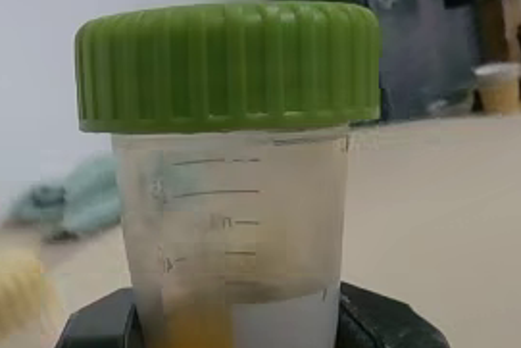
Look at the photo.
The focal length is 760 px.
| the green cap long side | 1.2 inches |
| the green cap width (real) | 0.5 inches |
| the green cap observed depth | 2.7 inches |
